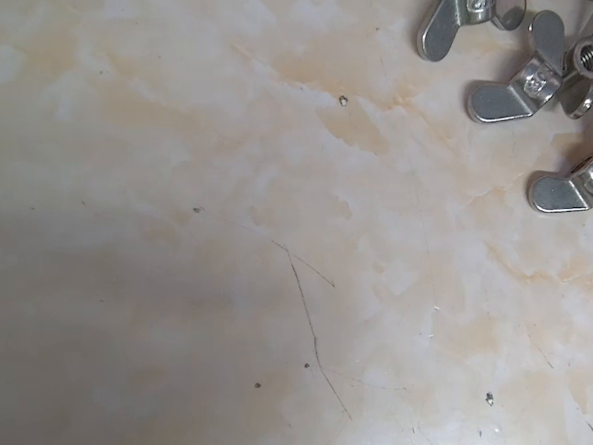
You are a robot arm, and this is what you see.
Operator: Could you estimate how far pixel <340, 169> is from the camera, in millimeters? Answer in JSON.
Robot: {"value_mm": 174}
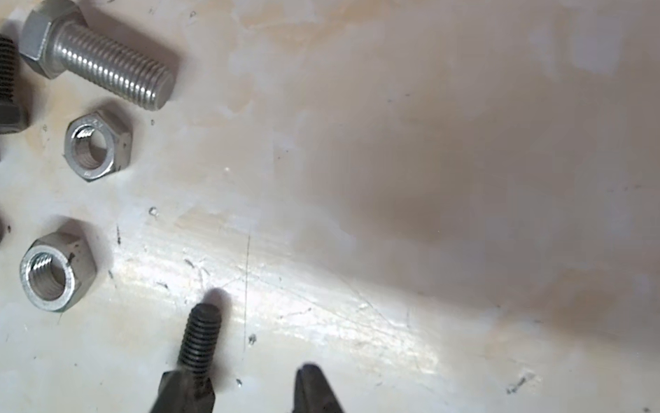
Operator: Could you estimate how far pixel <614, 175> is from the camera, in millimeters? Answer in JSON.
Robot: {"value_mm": 150}
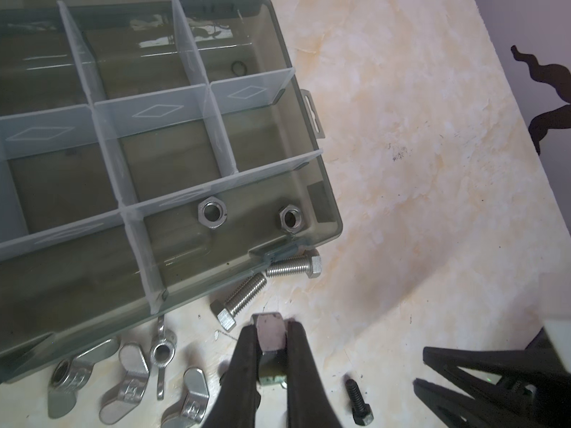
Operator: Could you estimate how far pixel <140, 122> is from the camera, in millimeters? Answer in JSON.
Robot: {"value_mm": 172}
